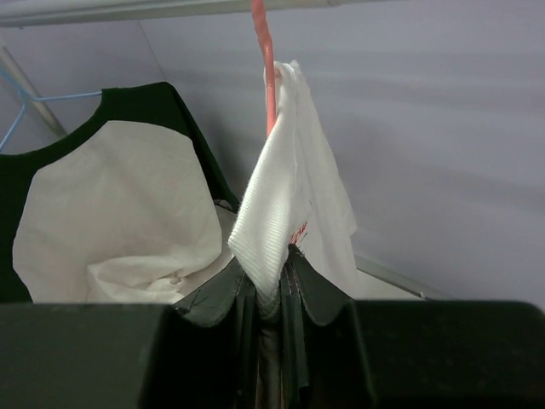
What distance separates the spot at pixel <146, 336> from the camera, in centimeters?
about 3.2 cm
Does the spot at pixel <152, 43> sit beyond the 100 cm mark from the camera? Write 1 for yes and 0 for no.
0
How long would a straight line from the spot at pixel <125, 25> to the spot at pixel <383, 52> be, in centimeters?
about 45.9 cm
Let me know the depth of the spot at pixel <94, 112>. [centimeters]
about 47.5 cm
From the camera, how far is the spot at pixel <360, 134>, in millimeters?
about 469 mm
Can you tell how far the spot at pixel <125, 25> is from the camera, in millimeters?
about 584 mm
